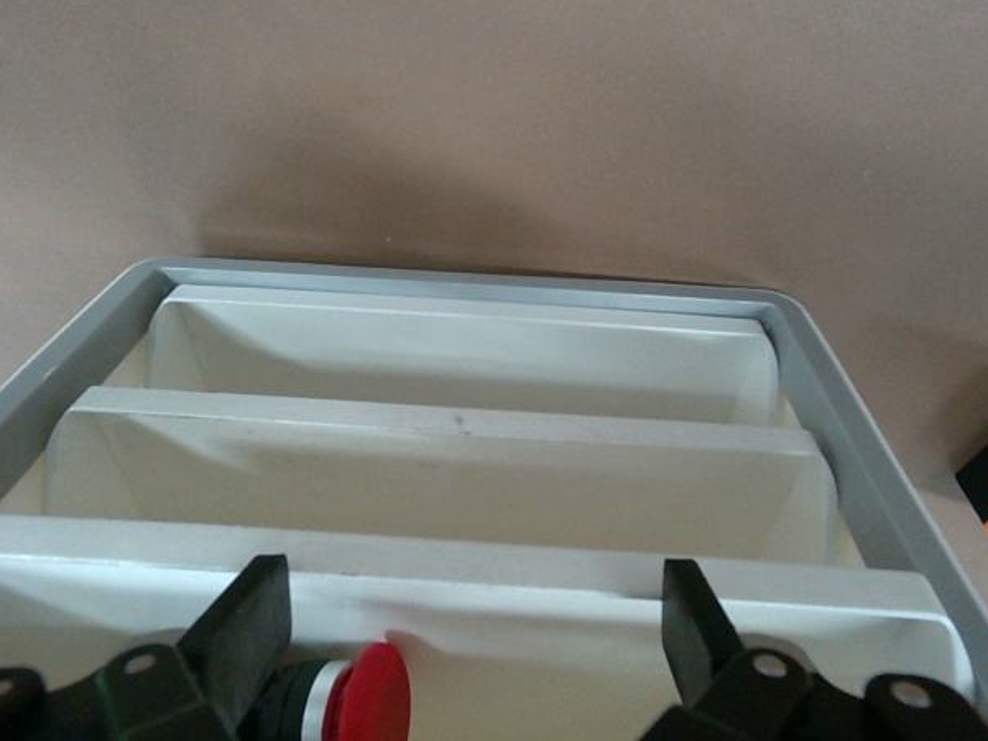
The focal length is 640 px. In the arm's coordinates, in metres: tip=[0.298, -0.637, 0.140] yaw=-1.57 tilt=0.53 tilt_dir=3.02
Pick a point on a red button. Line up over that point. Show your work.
Red button: pixel (375, 700)
Going straight down, the gripper lands at: (476, 594)
Offset right in the image ≈ -0.021 m
Offset up in the image ≈ -0.006 m
Image right, in the arm's axes = (cos(yaw), sin(yaw)) = (cos(-1.57), sin(-1.57)) = (0.001, -1.000)
Image up, in the arm's axes = (-sin(yaw), cos(yaw)) = (1.000, 0.001)
Move = offset right * image right + offset up * image up = -0.021 * (0.001, -1.000) + (-0.006) * (1.000, 0.001) = (-0.006, 0.021) m
Target = tip + move = (0.298, -0.637) + (-0.006, 0.021) = (0.292, -0.616) m
Length of the move = sqrt((-0.006)^2 + 0.021^2) = 0.022 m
Lined up before moving (within 0.02 m)? 0.022 >= 0.02, so no
